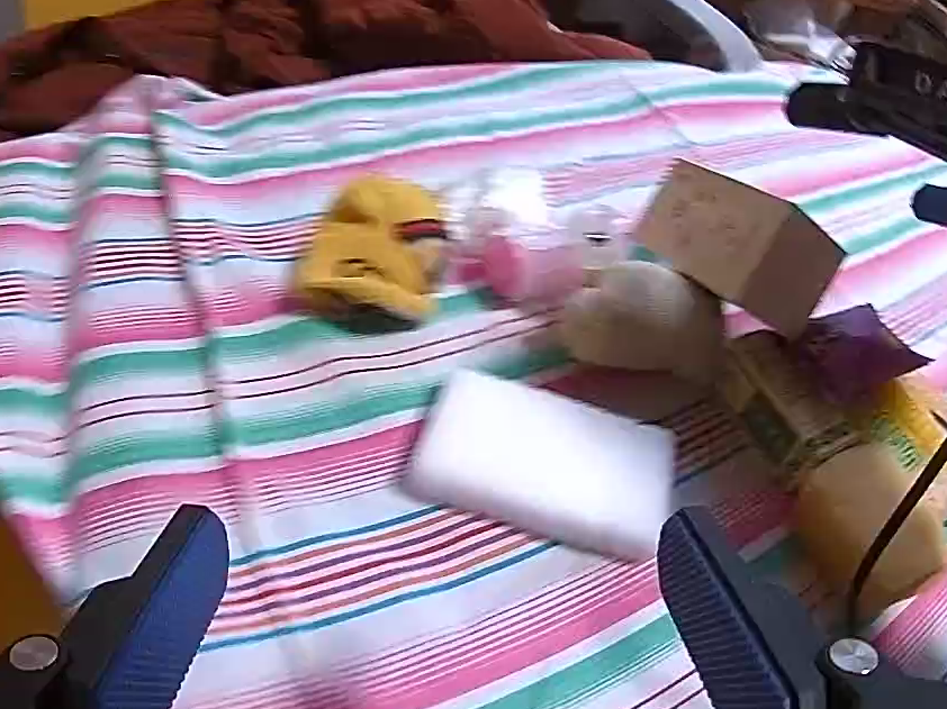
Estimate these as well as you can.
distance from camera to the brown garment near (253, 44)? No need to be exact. ~690mm
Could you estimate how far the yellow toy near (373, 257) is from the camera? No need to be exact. ~296mm
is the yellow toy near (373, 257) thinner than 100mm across Yes
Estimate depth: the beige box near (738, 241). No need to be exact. ~286mm
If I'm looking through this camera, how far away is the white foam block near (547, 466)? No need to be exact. ~255mm
